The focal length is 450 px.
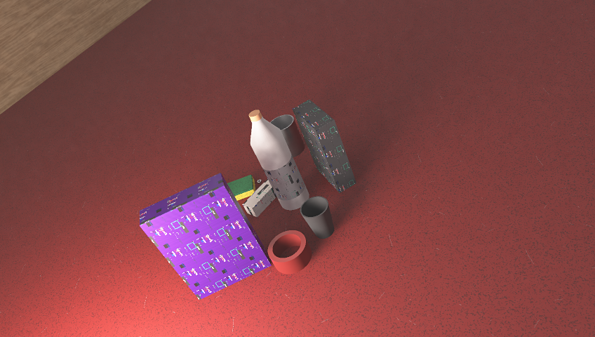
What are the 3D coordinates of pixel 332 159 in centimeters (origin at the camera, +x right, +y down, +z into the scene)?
(9.5, -2.5, 121.7)

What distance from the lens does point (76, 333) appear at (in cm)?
121.8

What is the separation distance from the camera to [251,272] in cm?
116.0

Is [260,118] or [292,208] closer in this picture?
[260,118]

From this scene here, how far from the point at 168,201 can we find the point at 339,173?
0.471 m

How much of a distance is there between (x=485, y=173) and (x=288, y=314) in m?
0.607

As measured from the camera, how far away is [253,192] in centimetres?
140.5

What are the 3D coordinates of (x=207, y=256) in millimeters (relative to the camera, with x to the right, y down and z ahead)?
(-216, 211, 1090)

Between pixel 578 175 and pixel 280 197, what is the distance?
0.740 meters

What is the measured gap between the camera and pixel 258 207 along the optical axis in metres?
1.320

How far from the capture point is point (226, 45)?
2478mm

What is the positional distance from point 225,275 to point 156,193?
59.0cm

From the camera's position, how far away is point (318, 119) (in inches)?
46.55

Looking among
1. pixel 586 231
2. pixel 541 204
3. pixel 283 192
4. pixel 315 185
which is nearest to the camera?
pixel 586 231

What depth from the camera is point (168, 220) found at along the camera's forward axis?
39.50 inches

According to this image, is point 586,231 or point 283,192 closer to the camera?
point 586,231

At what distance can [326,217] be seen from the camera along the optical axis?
1.131 m

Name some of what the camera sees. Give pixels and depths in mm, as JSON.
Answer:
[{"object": "cup", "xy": [321, 221], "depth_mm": 1127}, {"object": "bottle", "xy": [277, 162], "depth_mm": 1192}, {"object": "box", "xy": [325, 144], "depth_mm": 1184}]
